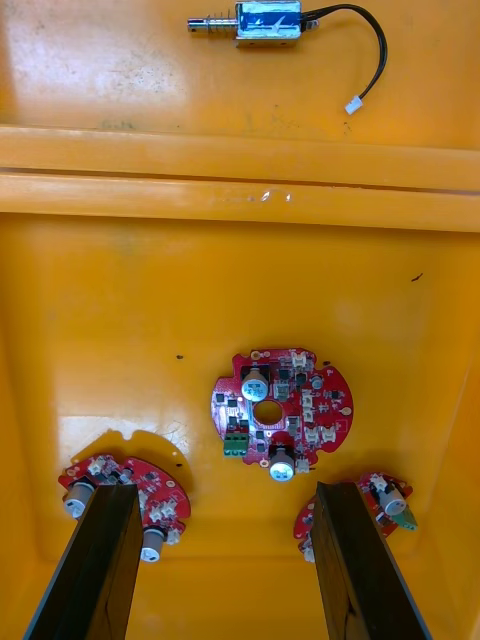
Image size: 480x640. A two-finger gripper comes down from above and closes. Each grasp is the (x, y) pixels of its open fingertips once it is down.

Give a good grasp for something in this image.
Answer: [[222, 373], [358, 379]]

